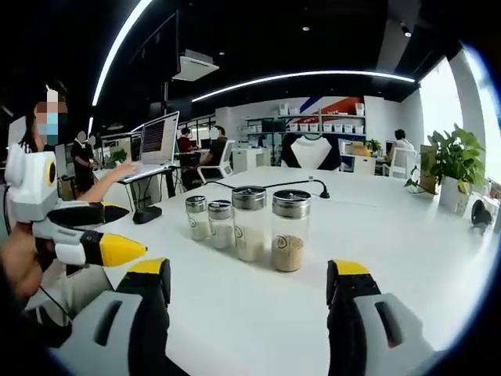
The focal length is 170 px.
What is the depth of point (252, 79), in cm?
360.8
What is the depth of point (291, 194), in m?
0.230
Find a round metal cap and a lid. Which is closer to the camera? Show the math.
Round metal cap: at (220, 207), depth ≈ 28.3 cm
Lid: at (291, 203), depth ≈ 20.9 cm
Compare the depths: 20.9 < 28.3
Closer to the camera: lid
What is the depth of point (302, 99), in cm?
475.9
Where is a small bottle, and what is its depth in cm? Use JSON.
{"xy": [196, 203], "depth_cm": 31.4}
